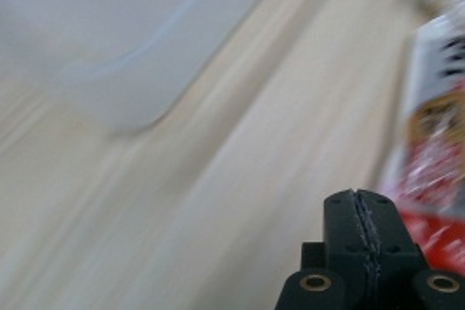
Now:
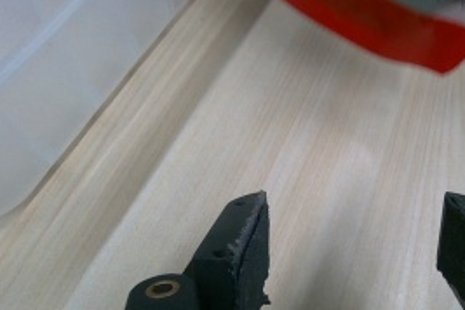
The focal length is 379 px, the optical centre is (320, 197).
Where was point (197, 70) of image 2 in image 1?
[284, 30]
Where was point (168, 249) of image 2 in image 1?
[260, 164]
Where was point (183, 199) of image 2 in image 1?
[272, 128]
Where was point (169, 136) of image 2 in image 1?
[262, 80]
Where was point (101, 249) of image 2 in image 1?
[212, 159]
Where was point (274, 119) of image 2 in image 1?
[344, 73]
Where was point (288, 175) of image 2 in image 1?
[354, 117]
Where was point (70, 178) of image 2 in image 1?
[189, 105]
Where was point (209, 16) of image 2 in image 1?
out of view
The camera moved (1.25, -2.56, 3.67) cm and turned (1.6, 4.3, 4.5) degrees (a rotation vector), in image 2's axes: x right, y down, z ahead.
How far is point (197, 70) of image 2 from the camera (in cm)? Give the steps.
Match in image 1: (284, 30)
Lens distortion: small
Without the rotation = (284, 30) rotated by (-1.6, -4.3, -4.5) degrees = (243, 45)
Shift in x = 243 - 197 = 46 px
Pixels from centre = 243 - 320 = -77 px
Depth = (focal length * move right - pixels from centre * move ahead) / shift = (379 * 1.25 - (-77) * 3.67) / 46 = (473.75 - (-282.59)) / 46 = 756.34 / 46 = 16.4 cm
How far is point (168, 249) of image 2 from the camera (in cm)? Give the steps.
Match in image 1: (260, 164)
Lens distortion: small
Without the rotation = (260, 164) rotated by (-1.6, -4.3, -4.5) degrees = (229, 180)
Shift in y = 180 - 249 = -69 px
Pixels from centre = 180 - 197 = -17 px
Depth = (focal length * move down - pixels from centre * move ahead) / shift = (379 * (-2.56) - (-17) * 3.67) / (-69) = (-970.24 - (-62.39)) / (-69) = -907.85 / (-69) = 13.2 cm
